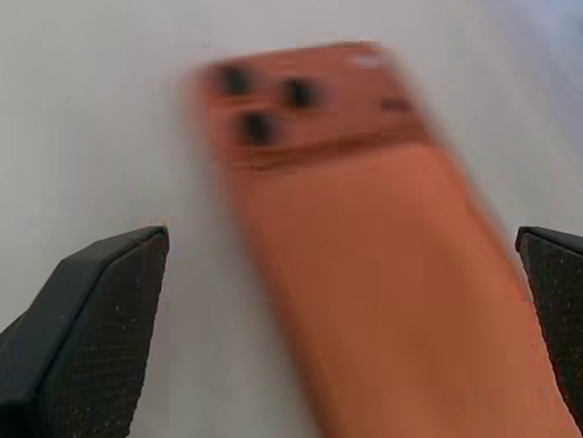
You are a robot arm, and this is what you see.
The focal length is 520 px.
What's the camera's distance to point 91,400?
~6.7cm
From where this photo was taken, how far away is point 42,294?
~7.0cm
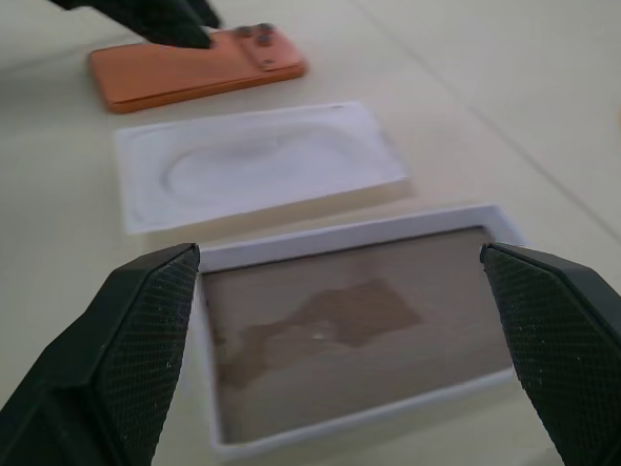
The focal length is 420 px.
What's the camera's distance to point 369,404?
~18.0cm
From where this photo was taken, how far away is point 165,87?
~30.1cm
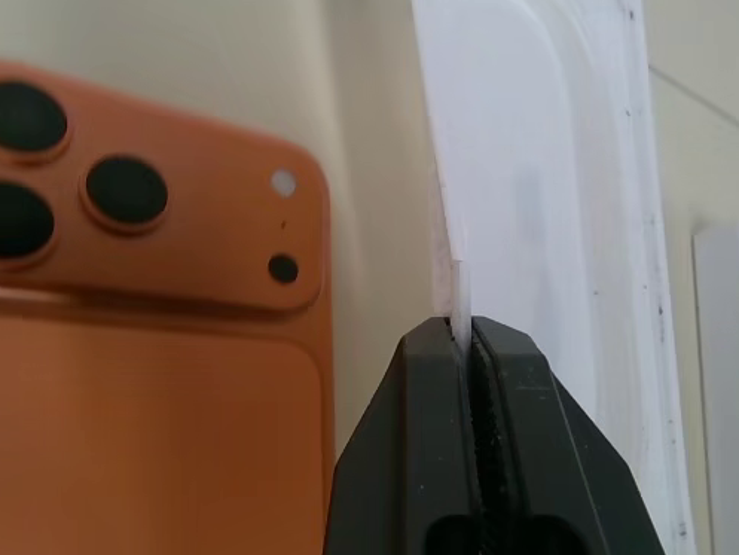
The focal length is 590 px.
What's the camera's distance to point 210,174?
~12.4cm
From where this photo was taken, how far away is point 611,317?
~15.9cm
